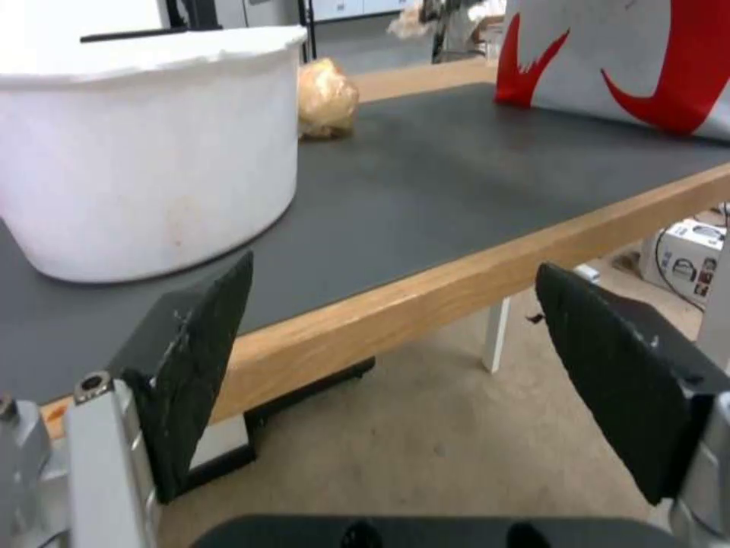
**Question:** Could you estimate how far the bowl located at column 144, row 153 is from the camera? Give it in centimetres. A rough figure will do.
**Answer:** 19 cm

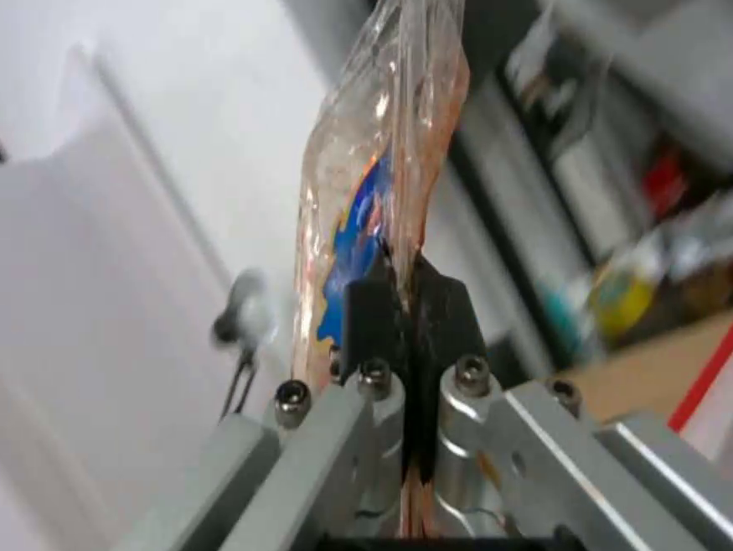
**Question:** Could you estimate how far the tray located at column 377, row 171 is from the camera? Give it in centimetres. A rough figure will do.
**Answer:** 16 cm

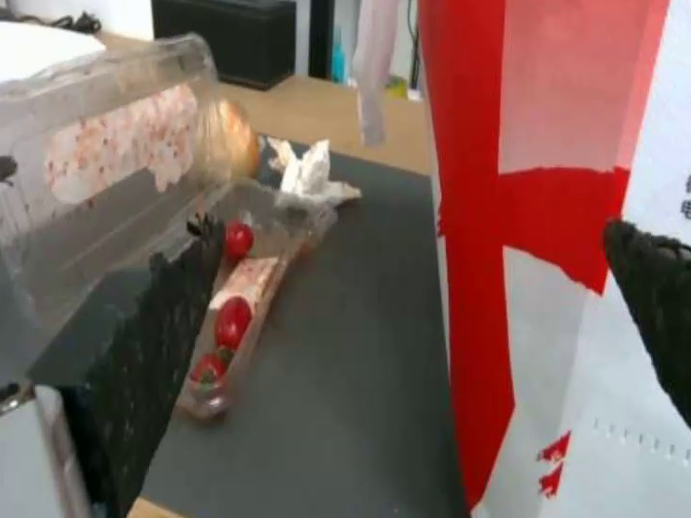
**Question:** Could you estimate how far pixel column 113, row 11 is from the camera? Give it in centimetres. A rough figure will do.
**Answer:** 93 cm

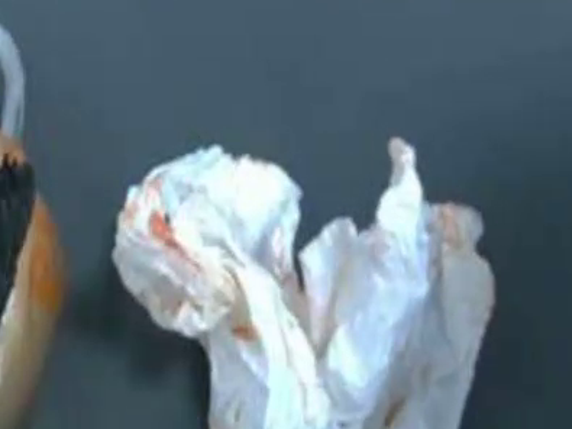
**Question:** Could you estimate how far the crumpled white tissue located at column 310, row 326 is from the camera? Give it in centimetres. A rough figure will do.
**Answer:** 15 cm

